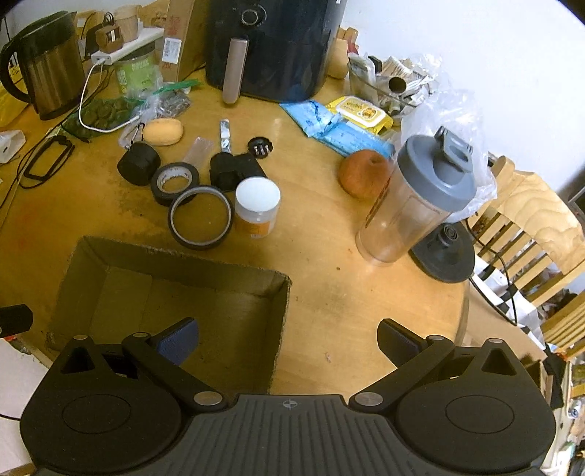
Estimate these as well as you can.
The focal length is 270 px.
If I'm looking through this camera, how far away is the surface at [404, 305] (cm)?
34.6
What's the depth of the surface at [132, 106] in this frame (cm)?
40.6
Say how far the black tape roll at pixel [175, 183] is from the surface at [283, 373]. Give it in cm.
30.0
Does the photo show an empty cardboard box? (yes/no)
yes
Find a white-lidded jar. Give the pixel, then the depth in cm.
[257, 207], 30.2 cm
